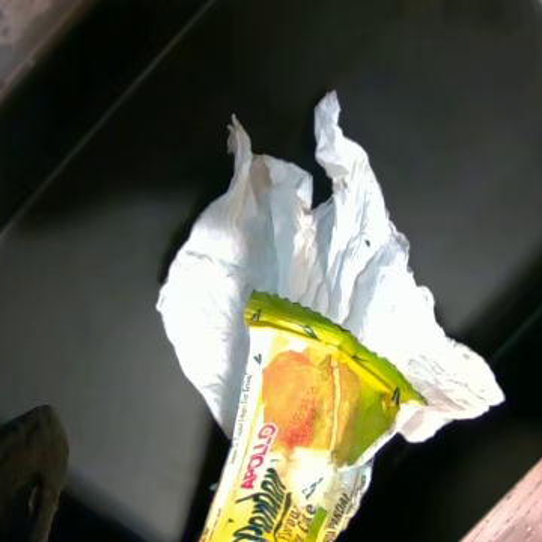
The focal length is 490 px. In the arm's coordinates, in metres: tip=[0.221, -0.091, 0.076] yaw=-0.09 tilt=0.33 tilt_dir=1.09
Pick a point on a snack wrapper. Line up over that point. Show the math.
Snack wrapper: at (325, 393)
Where the gripper would land: (278, 380)
Error right in the picture ≈ 0.014 m
Error up in the picture ≈ -0.006 m
Picture right, in the arm's axes = (cos(yaw), sin(yaw)) = (cos(-0.09), sin(-0.09)) = (0.996, -0.090)
Picture up, in the arm's axes = (-sin(yaw), cos(yaw)) = (0.090, 0.996)
Move = error right * picture right + error up * picture up = 0.014 * (0.996, -0.090) + (-0.006) * (0.090, 0.996) = (0.013, -0.007) m
Target = tip + move = (0.221, -0.091) + (0.013, -0.007) = (0.234, -0.098) m
Length of the move = sqrt(0.013^2 + (-0.007)^2) = 0.015 m
Already lined up (within 0.02 m)? 0.015 < 0.02, so yes
